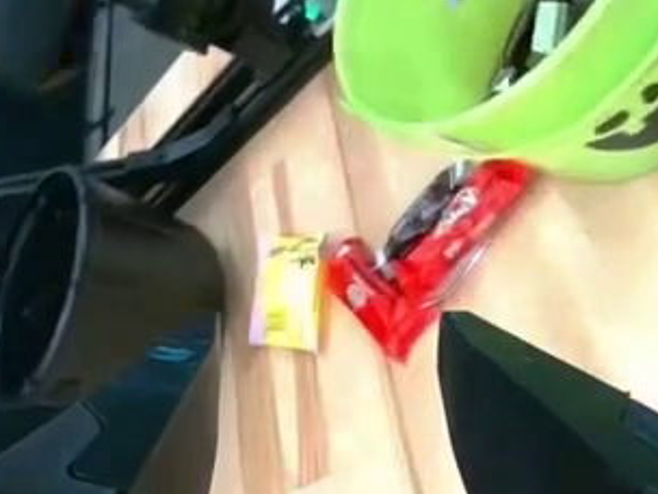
Input: How far into the scene is pixel (628, 401), counting from the camera?
Output: 8.0 cm
Input: pixel (594, 185) or pixel (498, 354) nearer to camera
Output: Pixel (498, 354)
Input: What distance is there between pixel (529, 20) and pixel (163, 482)?
Output: 33.1 cm
